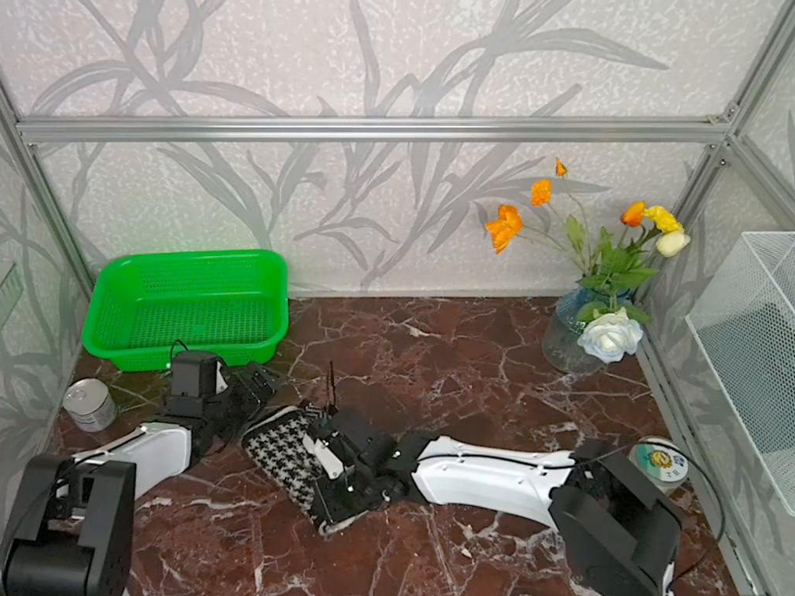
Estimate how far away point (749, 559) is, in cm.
91.8
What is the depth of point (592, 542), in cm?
48.6
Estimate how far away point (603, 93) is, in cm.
94.4
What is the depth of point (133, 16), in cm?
84.7
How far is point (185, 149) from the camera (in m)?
1.009
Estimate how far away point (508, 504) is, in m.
0.571
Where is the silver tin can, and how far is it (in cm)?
(92, 408), 98.3 cm
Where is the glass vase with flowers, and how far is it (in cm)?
(598, 321), 83.1 cm
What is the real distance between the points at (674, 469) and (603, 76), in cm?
63.1
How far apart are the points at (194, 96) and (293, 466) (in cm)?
62.2
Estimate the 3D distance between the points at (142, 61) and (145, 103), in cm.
7.2
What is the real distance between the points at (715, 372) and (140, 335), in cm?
101.8
